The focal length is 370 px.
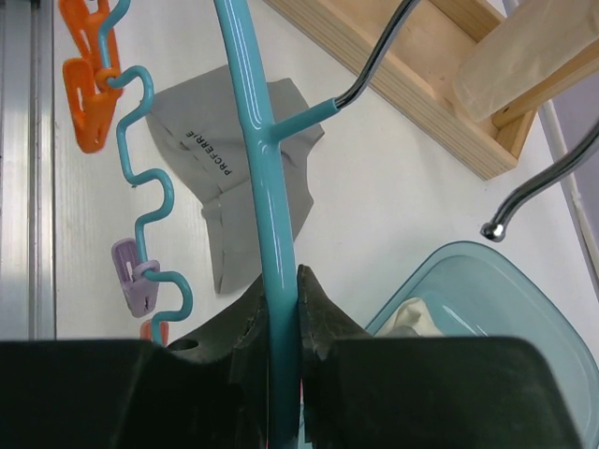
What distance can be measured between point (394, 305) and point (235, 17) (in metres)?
0.297

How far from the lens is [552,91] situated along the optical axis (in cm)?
47.7

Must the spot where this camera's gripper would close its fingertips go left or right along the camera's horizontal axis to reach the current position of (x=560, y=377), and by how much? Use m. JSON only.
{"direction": "right", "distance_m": 0.028}

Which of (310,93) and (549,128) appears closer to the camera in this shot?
(310,93)

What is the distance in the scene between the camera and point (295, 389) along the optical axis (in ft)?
0.357

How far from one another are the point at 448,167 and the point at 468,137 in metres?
0.048

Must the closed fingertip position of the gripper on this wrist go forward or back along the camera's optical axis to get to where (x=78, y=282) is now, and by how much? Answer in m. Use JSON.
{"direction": "forward", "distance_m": 0.182}

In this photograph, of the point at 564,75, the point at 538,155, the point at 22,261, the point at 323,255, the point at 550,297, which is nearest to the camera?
the point at 22,261

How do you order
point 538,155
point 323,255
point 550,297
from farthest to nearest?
point 538,155, point 550,297, point 323,255

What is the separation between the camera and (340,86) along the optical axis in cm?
48.9

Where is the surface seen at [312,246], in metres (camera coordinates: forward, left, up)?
(0.417, -0.012, -0.022)

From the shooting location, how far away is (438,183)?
0.504 meters

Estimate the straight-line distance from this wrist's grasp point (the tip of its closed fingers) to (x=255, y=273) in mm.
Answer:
240

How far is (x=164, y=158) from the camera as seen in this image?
38.6 cm

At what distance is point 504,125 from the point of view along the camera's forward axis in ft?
1.809

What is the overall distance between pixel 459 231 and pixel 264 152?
44.3cm

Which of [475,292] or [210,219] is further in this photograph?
[475,292]

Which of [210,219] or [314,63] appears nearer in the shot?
[210,219]

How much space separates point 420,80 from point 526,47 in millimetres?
127

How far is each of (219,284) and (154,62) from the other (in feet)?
0.848

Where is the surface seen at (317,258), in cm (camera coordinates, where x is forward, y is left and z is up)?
(41.6, -1.8, -3.5)

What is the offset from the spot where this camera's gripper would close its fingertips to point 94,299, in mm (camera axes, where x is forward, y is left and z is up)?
(183, 182, -46)

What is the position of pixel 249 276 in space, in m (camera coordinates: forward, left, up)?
(0.381, 0.053, -0.051)

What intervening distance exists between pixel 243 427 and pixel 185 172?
0.343m

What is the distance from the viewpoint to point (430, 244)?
0.474m

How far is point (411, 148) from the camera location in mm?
503

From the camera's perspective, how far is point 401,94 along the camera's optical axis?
0.488 metres
